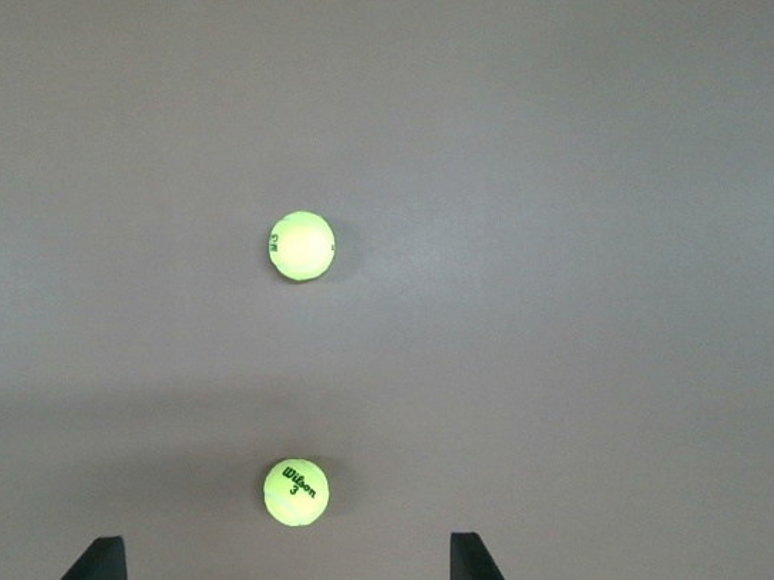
<question>If I'm looking through this camera, how far away is the yellow-green tennis ball @ <295, 484>?</question>
<answer>The yellow-green tennis ball @ <295, 484> sits about 55 cm away.</answer>
<question>Can you estimate how wide the yellow-green tennis ball @ <295, 484> actually is?</question>
<answer>Maybe 6 cm.</answer>
